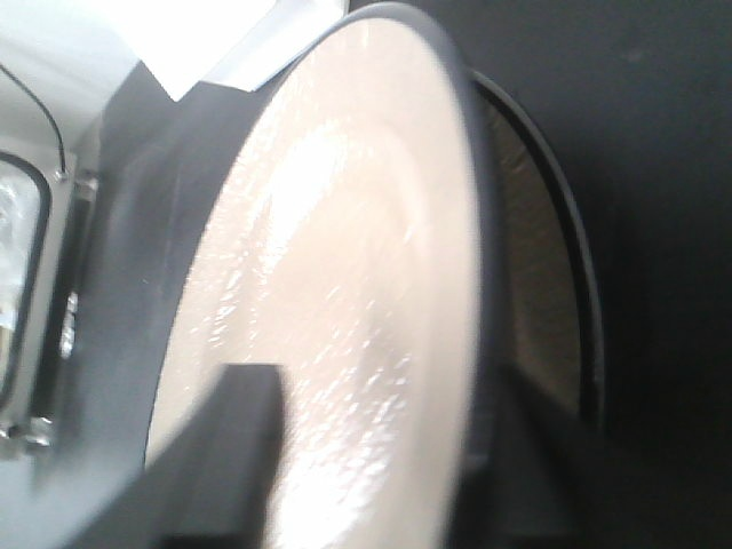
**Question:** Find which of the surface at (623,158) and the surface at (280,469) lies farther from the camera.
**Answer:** the surface at (623,158)

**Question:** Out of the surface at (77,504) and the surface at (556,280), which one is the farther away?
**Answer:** the surface at (77,504)

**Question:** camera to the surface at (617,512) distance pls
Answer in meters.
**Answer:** about 0.066m

